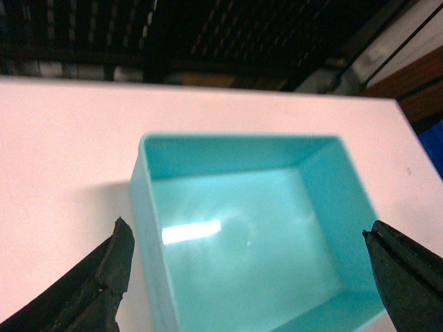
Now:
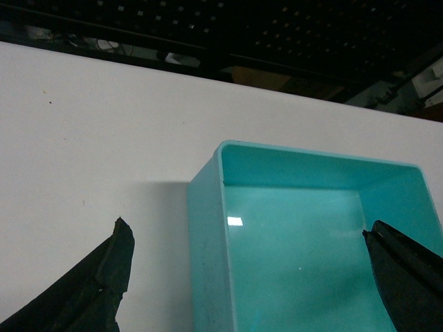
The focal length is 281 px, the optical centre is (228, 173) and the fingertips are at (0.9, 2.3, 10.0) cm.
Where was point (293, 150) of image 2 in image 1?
[217, 136]
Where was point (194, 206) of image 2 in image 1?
[135, 201]
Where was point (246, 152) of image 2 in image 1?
[171, 143]
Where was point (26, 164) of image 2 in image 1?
out of view
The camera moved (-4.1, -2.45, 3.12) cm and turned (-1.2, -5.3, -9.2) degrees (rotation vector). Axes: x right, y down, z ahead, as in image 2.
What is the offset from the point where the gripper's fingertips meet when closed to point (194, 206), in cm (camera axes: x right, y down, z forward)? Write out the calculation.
Match in image 1: (135, 201)
Lens distortion: small
With the camera's turn undone = (135, 201) rotated by (1.2, 5.3, 9.2) degrees = (160, 182)
Shift in x = 160 - 194 = -34 px
Pixels from centre = 160 - 228 = -68 px
Depth = (focal length · move right - pixels from centre · move ahead) / shift = (281 · (-4.1) - (-68) · 3.12) / (-34) = (-1152.1 - (-212.16)) / (-34) = -939.94 / (-34) = 27.6 cm
Right of the camera = (x - centre x) · depth / focal length = (194 - 228) · 27.6 / 281 = -3.3 cm
Down from the camera = (y - centre y) · depth / focal length = (206 - 173) · 27.6 / 281 = 3.2 cm
Offset = (right, down, depth) - fingertips = (-3.3, 3.2, 27.6) - (0.9, 2.3, 10.0) = (-4.2, 0.9, 17.6) cm
Between the fingers? no
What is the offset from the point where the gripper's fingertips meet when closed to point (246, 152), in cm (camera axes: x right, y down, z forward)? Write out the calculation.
Match in image 1: (171, 143)
Lens distortion: small
With the camera's turn undone = (171, 143) rotated by (1.2, 5.3, 9.2) degrees = (203, 131)
Shift in x = 203 - 246 = -43 px
Pixels from centre = 203 - 228 = -25 px
Depth = (focal length · move right - pixels from centre · move ahead) / shift = (281 · (-4.1) - (-25) · 3.12) / (-43) = (-1152.1 - (-78)) / (-43) = -1074.1 / (-43) = 25.0 cm
Right of the camera = (x - centre x) · depth / focal length = (246 - 228) · 25.0 / 281 = 1.6 cm
Down from the camera = (y - centre y) · depth / focal length = (152 - 173) · 25.0 / 281 = -1.9 cm
Offset = (right, down, depth) - fingertips = (1.6, -1.9, 25.0) - (0.9, 2.3, 10.0) = (0.7, -4.2, 15.0) cm
Between the fingers? no
